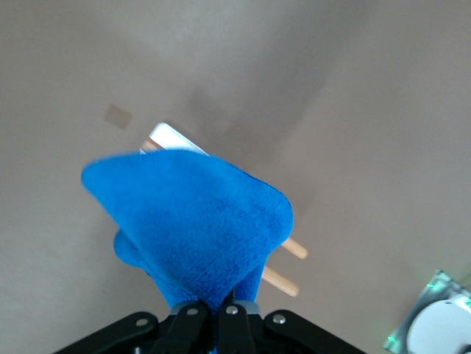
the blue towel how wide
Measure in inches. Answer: 2.9 inches
